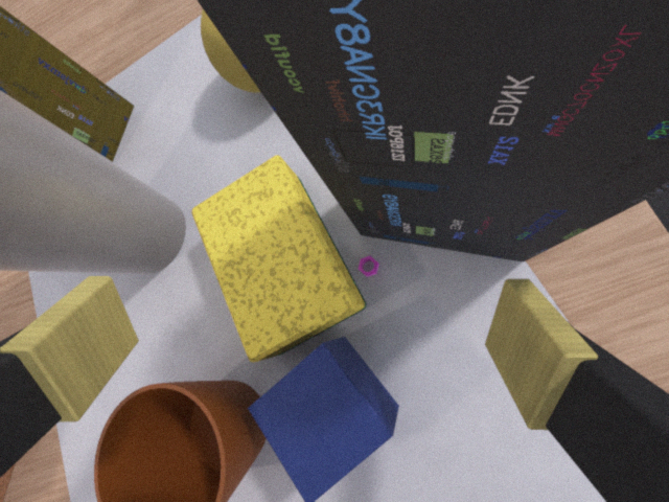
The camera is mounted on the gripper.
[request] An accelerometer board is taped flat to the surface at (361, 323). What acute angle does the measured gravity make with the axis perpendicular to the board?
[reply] about 0 degrees
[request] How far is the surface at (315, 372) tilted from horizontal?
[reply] about 0 degrees
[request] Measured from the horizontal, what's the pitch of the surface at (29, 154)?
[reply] about 84 degrees
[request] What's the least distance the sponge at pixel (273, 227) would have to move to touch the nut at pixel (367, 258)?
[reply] about 5 mm
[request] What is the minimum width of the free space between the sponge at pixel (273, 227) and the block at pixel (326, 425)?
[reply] about 7 mm
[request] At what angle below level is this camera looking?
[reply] about 72 degrees
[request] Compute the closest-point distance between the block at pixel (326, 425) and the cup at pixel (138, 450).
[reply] about 9 mm
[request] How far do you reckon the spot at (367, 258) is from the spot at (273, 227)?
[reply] about 52 mm
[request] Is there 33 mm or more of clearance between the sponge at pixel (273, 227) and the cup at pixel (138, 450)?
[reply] no
